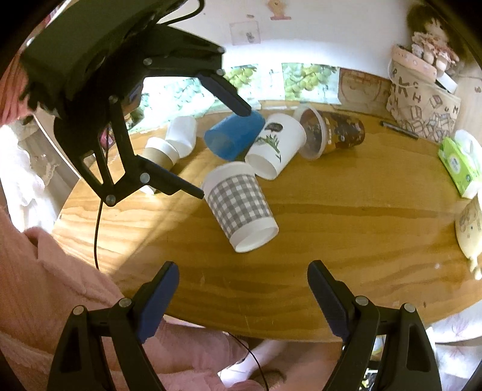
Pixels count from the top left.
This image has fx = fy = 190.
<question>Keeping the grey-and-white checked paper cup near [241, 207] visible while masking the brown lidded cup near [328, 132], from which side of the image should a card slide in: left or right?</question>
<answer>right</answer>
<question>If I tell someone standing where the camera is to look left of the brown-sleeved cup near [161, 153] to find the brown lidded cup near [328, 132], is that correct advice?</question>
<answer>no</answer>
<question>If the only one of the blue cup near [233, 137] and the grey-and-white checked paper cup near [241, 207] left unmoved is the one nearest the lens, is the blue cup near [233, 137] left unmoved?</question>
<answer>no</answer>
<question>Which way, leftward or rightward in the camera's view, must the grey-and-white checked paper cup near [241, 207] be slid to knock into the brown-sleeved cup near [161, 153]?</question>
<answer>leftward</answer>
